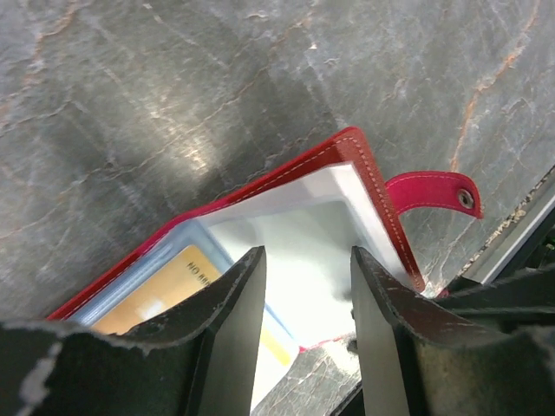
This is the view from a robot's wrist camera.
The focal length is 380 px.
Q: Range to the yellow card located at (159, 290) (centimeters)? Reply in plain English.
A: The yellow card located at (159, 290) sits 14.8 cm from the camera.
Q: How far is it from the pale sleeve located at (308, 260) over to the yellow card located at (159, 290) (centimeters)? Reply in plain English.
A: As the crow flies, the pale sleeve located at (308, 260) to the yellow card located at (159, 290) is 6.0 cm.
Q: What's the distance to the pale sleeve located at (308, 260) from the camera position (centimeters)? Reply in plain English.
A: The distance from the camera to the pale sleeve located at (308, 260) is 15.9 cm.
